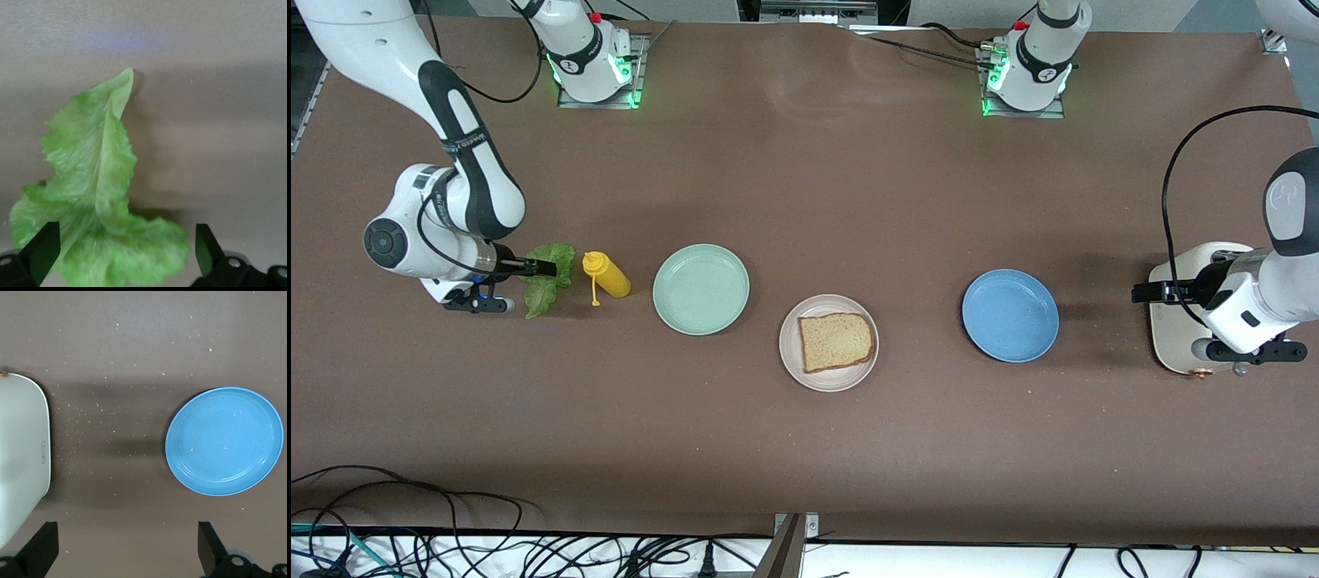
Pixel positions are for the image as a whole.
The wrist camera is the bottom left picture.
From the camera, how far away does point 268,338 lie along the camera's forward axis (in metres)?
0.367

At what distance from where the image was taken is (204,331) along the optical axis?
364 mm

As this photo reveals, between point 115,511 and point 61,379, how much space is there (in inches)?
10.63

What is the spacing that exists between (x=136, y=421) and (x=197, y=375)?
0.128 metres

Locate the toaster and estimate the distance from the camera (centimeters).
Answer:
(1, 446), 26.9 centimeters

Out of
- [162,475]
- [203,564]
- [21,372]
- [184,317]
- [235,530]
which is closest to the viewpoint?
[203,564]

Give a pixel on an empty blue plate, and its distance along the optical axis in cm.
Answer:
[225, 440], 41.5 cm

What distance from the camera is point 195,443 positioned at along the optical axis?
0.416 meters

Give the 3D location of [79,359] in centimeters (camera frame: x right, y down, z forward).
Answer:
(-10.2, -11.9, 37.8)

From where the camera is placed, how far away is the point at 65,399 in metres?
0.399

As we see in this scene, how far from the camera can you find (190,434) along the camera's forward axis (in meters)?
0.411

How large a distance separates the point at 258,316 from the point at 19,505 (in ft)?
1.449

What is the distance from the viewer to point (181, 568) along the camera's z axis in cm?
52.4

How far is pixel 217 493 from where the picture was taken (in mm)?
434

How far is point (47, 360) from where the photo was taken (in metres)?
0.378

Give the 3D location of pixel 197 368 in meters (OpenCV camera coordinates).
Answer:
(0.088, -0.106, 0.382)

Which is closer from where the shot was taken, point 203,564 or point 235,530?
point 203,564

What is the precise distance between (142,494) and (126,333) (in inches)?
11.44

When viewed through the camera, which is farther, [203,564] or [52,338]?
[52,338]
